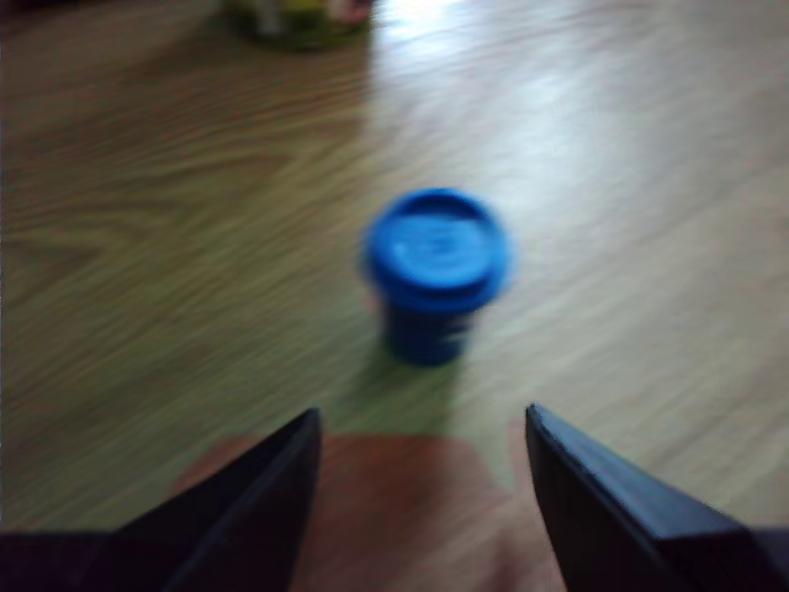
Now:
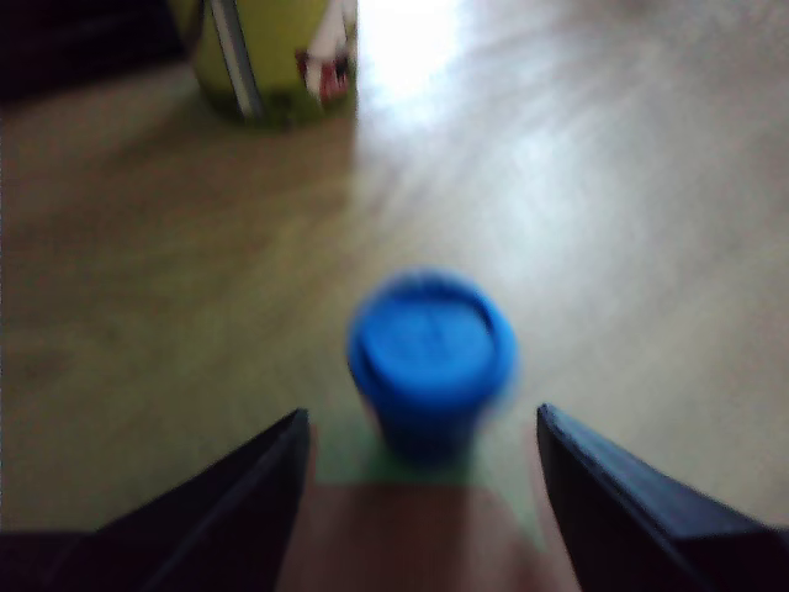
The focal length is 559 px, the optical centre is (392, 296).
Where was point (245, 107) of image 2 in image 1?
[266, 29]
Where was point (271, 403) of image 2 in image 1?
[286, 306]
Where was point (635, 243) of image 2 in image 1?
[631, 185]
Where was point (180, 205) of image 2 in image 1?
[201, 121]
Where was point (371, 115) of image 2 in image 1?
[387, 47]
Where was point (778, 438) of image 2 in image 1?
[740, 363]
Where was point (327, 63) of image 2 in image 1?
out of view
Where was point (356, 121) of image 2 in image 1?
[372, 52]
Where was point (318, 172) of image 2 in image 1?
[334, 98]
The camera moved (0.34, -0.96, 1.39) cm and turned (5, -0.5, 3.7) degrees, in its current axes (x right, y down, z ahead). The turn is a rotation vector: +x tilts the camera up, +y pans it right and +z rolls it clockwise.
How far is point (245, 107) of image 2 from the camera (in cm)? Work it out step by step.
Same point in image 1: (266, 29)
Lens distortion: small
With the camera's turn undone = (266, 29) rotated by (-5, 0.5, -3.7) degrees = (261, 95)
Parallax in x = 261 - 245 = 16 px
Pixels from centre = 261 - 392 = -131 px
Depth = (focal length × move right - pixels from centre × move ahead) / parallax = (559 × 0.34 - (-131) × 1.39) / 16 = (190.06 - (-182.09)) / 16 = 372.15 / 16 = 23.3 cm
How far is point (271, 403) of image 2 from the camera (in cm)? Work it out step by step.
Same point in image 1: (286, 306)
Lens distortion: small
With the camera's turn undone = (286, 306) rotated by (-5, 0.5, -3.7) degrees = (293, 362)
Parallax in y = 362 - 403 = -41 px
Pixels from centre = 362 - 296 = 66 px
Depth = (focal length × move down - pixels from centre × move ahead) / parallax = (559 × (-0.96) - 66 × 1.39) / (-41) = (-536.64 - 91.74) / (-41) = -628.38 / (-41) = 15.3 cm
